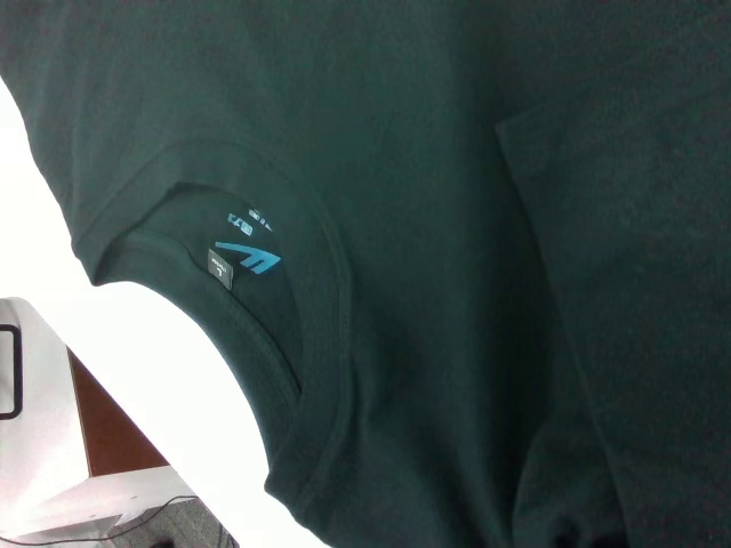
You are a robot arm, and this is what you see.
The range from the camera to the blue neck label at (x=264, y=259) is 31.2 centimetres.
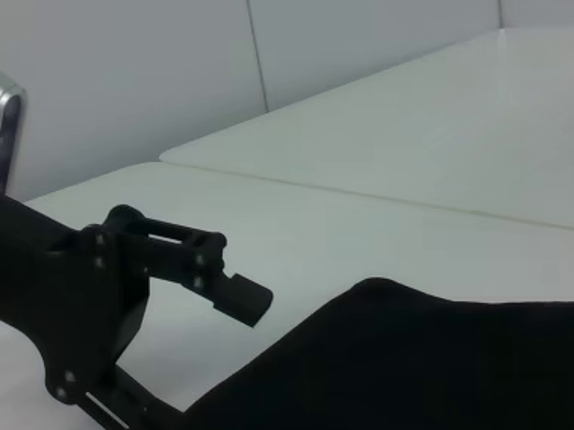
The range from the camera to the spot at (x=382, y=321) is 49.4 centimetres.
